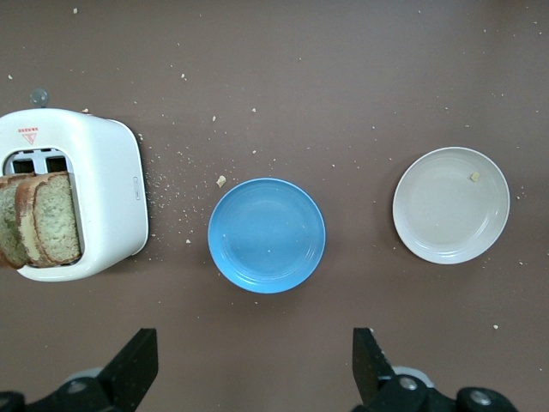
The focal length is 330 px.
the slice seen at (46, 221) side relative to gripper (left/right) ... Left.
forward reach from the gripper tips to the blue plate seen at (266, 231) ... 414 millimeters.
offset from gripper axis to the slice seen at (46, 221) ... Left by 253 millimeters / up by 31 millimeters.
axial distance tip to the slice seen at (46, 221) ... 214 millimeters.
